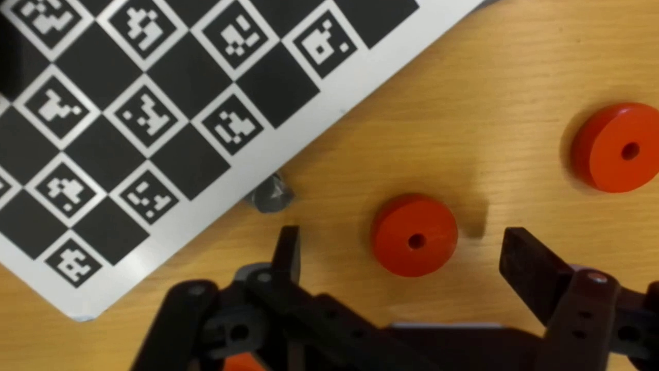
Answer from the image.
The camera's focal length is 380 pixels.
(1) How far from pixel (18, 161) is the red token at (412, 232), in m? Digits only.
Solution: 0.145
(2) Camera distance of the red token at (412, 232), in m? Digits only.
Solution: 0.157
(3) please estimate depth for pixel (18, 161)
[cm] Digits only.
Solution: 12.7
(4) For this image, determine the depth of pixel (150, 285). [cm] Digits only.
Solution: 16.7
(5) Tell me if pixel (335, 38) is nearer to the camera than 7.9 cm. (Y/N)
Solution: N
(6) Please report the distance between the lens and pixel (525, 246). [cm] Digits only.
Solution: 14.0
